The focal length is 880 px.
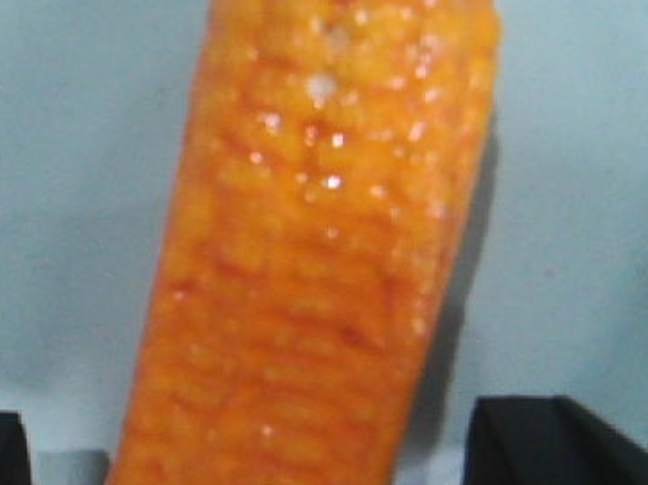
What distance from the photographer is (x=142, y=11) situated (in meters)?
0.131

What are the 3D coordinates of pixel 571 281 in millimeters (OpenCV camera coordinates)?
(35, 5, 132)

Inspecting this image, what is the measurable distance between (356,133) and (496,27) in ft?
0.072

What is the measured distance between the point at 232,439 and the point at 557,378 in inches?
2.15

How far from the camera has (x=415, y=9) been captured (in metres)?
0.096

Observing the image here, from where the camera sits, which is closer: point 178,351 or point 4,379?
point 178,351

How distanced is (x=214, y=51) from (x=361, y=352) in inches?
1.50

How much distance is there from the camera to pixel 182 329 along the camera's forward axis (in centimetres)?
10.2

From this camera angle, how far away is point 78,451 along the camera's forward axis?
0.476 feet

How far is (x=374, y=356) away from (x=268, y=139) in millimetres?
28

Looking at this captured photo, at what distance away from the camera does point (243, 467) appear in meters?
0.103

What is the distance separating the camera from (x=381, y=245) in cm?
10.0

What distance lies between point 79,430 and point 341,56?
0.083 meters

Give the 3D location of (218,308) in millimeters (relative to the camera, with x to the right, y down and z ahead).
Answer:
(-12, 8, 101)

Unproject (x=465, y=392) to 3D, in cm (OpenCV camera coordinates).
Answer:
(2.1, 2.3, 13.7)

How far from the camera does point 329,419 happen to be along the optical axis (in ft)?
0.336

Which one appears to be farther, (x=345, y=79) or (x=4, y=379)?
(x=4, y=379)

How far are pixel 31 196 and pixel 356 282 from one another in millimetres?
65

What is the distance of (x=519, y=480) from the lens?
98 mm

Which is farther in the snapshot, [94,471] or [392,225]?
[94,471]

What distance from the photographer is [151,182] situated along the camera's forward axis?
0.447 feet
